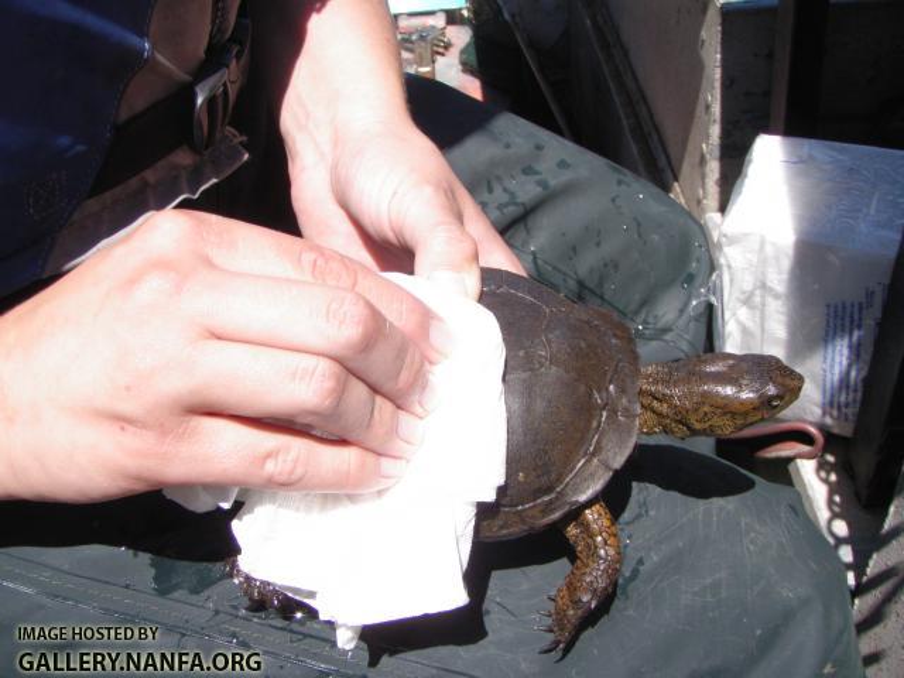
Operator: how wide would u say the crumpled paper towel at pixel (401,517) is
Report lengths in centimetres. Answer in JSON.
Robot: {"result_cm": 10.5}
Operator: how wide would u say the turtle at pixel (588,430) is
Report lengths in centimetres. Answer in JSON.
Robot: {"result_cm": 12.6}
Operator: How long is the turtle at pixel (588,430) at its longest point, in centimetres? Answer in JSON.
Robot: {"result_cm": 21.0}
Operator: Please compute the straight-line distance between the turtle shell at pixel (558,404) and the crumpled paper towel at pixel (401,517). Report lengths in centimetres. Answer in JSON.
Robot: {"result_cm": 8.6}
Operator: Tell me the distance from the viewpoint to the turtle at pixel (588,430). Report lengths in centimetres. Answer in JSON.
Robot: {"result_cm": 43.2}
